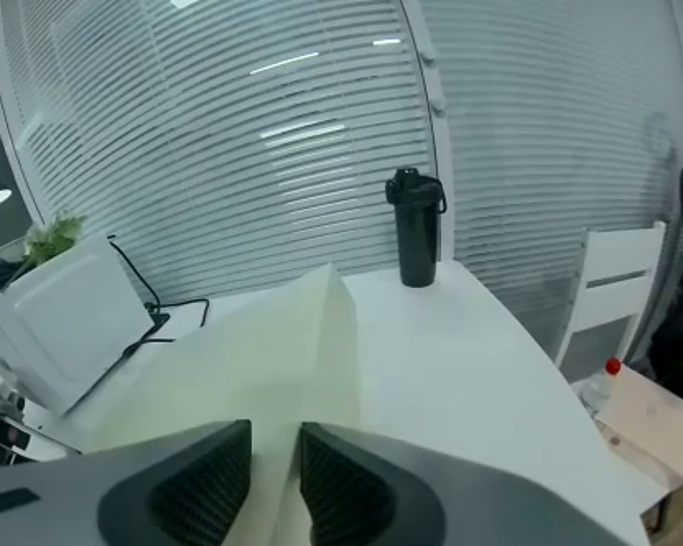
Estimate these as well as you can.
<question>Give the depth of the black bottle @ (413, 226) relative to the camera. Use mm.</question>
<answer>Somewhere near 438 millimeters.</answer>
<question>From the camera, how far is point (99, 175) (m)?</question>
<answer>That's 0.426 meters.</answer>
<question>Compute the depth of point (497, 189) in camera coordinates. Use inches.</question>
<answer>Looks like 20.4 inches.</answer>
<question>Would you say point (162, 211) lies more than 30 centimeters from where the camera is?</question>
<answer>yes</answer>
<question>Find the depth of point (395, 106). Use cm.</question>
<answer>I'd say 45.1 centimeters.</answer>
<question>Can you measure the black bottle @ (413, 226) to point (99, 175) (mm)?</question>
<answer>Best guess: 738 millimeters.</answer>
